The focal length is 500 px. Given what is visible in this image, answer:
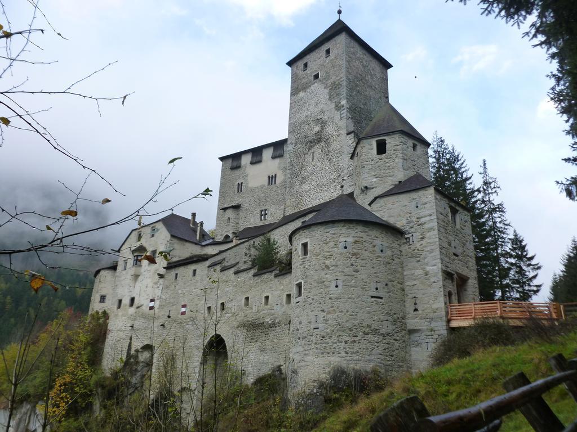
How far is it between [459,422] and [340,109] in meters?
30.7

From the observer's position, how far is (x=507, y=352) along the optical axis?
13.8 meters

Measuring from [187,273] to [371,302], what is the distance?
600 inches

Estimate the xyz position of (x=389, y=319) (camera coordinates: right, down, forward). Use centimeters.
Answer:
(379, 388, 1889)

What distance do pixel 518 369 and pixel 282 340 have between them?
38.7ft

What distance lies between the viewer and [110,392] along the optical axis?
2830cm

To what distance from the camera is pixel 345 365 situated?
57.8 feet

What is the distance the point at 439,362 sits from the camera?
56.3ft

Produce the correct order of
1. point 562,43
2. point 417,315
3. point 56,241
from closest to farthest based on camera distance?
1. point 56,241
2. point 562,43
3. point 417,315

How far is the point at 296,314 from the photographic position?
64.7 ft

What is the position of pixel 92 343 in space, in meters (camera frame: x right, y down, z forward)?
(-12.87, 8.40, 33.03)

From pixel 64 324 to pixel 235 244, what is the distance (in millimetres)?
16204

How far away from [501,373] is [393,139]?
614 inches

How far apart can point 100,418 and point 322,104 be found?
75.3 feet

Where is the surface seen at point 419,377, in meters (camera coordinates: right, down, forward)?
(3.64, 4.50, 13.99)

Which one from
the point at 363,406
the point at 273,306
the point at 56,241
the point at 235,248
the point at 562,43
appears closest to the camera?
the point at 56,241

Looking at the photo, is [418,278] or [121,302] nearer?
[418,278]

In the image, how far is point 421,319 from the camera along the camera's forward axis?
63.3 feet

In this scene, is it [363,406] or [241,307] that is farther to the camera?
[241,307]

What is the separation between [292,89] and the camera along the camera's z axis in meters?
37.2

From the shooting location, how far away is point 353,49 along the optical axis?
116 feet

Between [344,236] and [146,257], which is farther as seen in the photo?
[344,236]

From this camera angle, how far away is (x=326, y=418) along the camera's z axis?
15914mm
